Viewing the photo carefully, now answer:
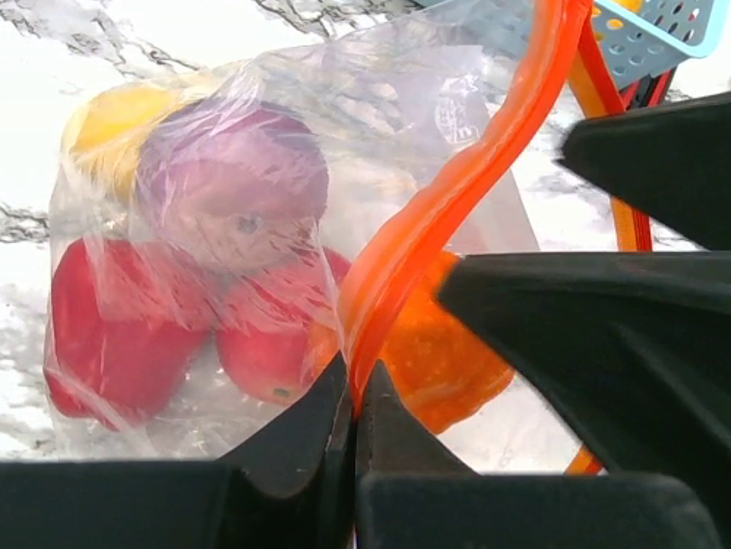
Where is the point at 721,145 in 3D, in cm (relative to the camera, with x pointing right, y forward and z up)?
(9.0, 14.3, 3.3)

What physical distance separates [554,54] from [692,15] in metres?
0.289

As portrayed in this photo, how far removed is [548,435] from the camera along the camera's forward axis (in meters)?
0.360

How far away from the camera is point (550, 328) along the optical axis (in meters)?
0.104

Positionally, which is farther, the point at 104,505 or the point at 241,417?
the point at 241,417

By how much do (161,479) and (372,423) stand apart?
0.064 meters

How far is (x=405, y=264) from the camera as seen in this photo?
108mm

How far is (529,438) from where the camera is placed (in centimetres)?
35.7

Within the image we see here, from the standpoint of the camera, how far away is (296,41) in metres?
0.348

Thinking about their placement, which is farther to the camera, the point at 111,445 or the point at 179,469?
the point at 111,445

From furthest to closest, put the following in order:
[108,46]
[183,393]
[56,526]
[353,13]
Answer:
[353,13]
[108,46]
[183,393]
[56,526]

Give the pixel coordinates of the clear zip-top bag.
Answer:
[395,103]

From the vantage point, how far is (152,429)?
0.283 m

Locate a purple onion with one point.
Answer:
(225,185)

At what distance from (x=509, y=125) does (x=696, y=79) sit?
390mm

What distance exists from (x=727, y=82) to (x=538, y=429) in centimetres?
30.3

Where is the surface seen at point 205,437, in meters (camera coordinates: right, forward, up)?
(-0.080, 0.286, -0.082)

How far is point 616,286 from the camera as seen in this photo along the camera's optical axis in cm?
9.1

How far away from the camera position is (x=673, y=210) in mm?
158
